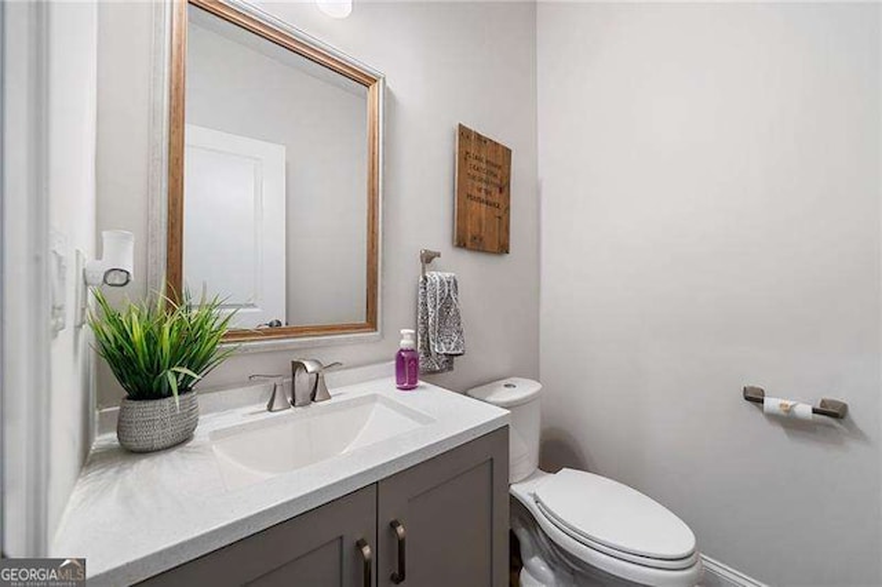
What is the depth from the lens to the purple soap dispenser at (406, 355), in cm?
106.8
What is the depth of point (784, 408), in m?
1.075
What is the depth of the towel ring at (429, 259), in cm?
127.4
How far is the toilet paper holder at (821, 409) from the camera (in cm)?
101.8
